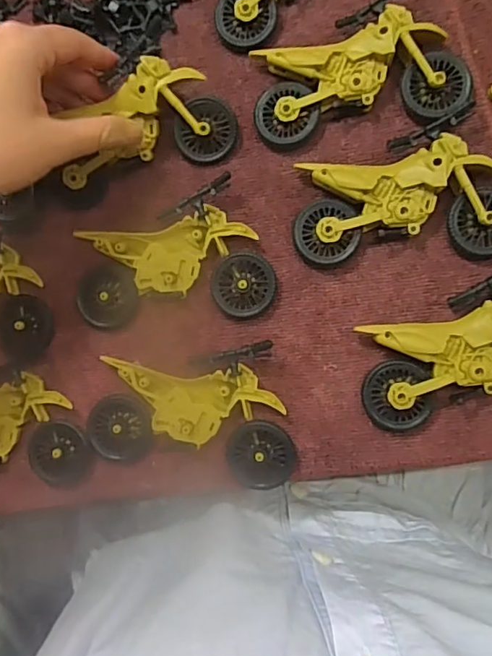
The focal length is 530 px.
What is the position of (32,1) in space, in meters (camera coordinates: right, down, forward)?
(-0.138, -0.211, 0.325)

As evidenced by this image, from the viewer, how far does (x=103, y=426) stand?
310 millimetres

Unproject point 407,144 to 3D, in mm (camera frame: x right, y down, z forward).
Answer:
(89, -103, 295)

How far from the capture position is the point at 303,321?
30.9 centimetres

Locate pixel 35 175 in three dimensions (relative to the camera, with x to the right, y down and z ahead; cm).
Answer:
(-10.2, -7.4, 24.9)

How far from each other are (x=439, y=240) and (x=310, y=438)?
13.3cm

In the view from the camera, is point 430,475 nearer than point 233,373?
No

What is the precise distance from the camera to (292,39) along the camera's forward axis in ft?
1.04

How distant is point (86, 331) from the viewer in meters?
0.32

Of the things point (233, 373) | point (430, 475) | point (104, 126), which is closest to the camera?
point (104, 126)

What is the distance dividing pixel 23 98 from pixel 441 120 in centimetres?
21.7

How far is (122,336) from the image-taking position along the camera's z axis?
31.8 centimetres

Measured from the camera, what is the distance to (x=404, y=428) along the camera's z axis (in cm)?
29.8

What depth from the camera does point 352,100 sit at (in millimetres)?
298

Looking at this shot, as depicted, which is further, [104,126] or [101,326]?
[101,326]

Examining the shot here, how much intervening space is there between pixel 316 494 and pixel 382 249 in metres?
0.17

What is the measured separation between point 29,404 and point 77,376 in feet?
0.11

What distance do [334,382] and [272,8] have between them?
0.731 ft

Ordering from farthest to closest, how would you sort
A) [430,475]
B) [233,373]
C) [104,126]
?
[430,475], [233,373], [104,126]

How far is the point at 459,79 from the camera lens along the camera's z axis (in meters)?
0.29

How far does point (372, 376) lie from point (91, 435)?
0.542 ft

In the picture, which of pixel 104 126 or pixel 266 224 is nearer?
pixel 104 126

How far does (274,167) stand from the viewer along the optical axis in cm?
31.3
